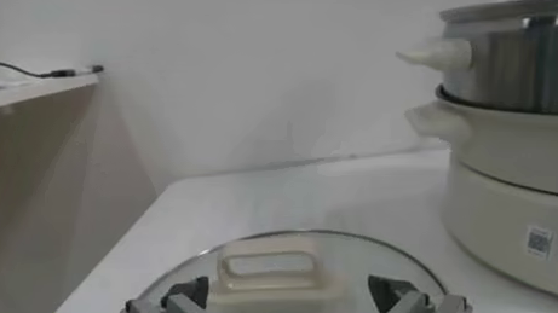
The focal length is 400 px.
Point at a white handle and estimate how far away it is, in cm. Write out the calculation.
Position in the image: (436, 120)
Edges: (434, 136), (444, 105)
Apparent span = √((444 - 434)² + (136 - 105)²) = 33 px
Physical span ≈ 2.9 cm
Distance = focal length × physical span / apparent span = 400 × 2.9 / 33 = 35.2 cm
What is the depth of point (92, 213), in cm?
77.8
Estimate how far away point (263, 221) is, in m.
0.512
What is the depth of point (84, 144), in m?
0.732
